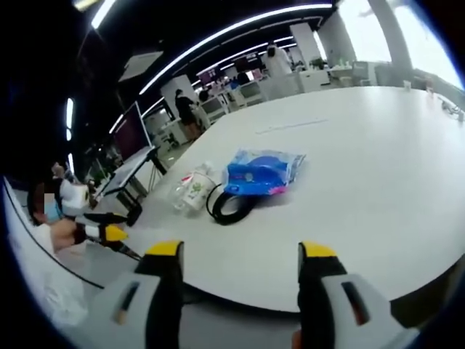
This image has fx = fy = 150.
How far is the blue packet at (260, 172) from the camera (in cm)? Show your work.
Physical size ≈ 15.4 cm
Edges: (225, 172), (296, 172)
Size in the image = 296 - 225 = 71 px
Depth = focal length × physical size / size in the image = 150 × 15.4 / 71 = 32.5 cm
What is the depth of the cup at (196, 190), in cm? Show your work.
Physical size ≈ 8.5 cm
Edges: (188, 206), (206, 175)
Size in the image = √((206 - 188)² + (206 - 175)²) = 36 px
Depth = focal length × physical size / size in the image = 150 × 8.5 / 36 = 35.4 cm
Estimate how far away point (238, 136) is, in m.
0.67
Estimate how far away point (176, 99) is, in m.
3.09
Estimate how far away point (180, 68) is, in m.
4.21
